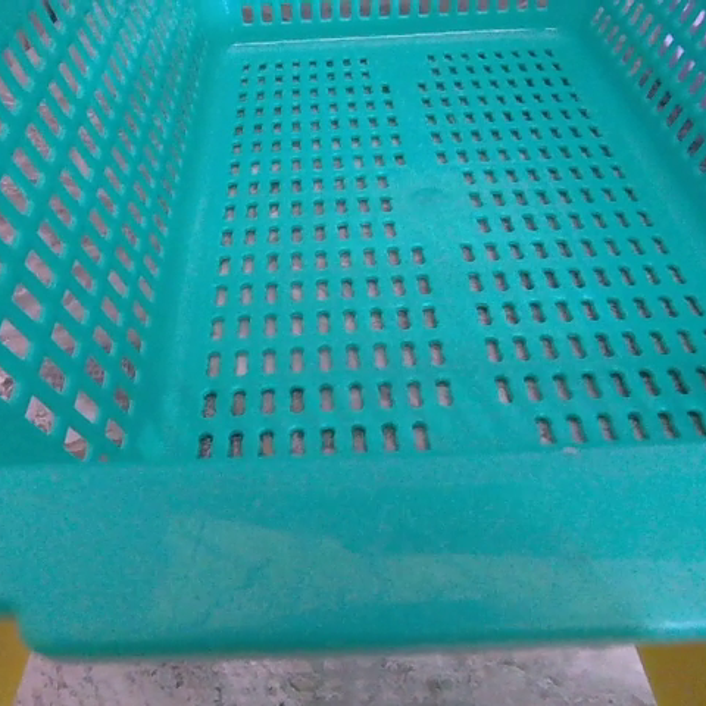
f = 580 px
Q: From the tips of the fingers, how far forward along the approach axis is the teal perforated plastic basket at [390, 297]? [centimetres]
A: 12.2
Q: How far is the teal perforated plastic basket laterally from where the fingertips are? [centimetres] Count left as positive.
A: -2.1
